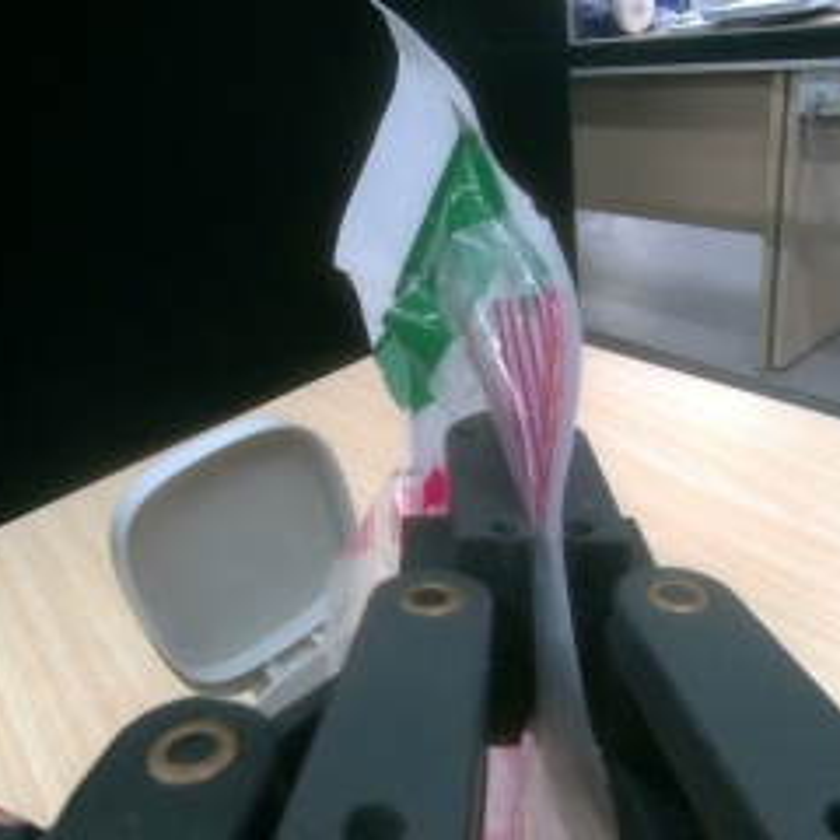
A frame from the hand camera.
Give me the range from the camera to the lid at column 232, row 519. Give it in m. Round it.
Approximately 0.23 meters.
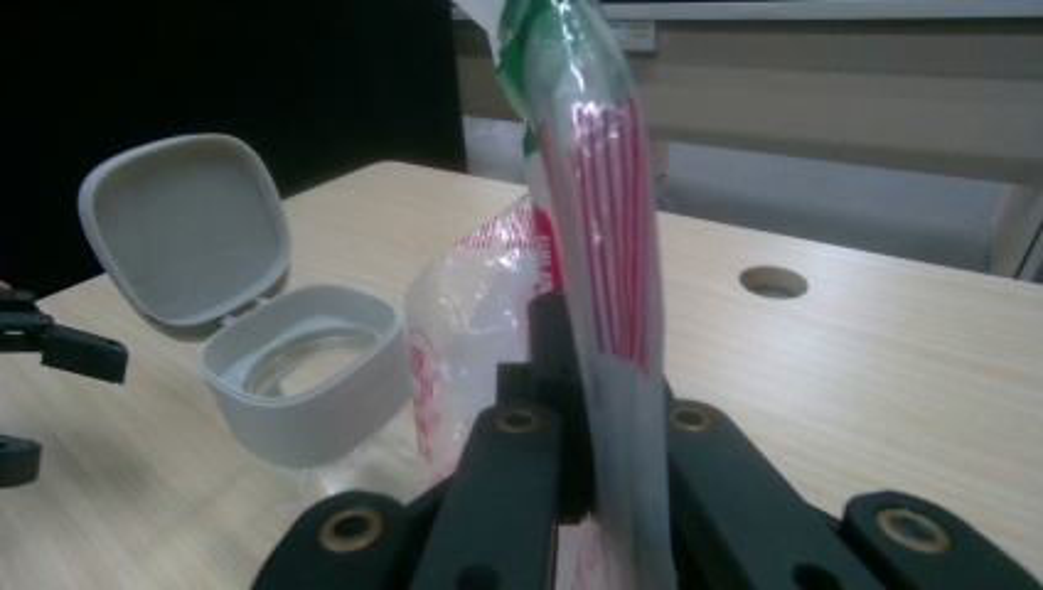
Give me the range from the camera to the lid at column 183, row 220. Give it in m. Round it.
Approximately 0.22 meters.
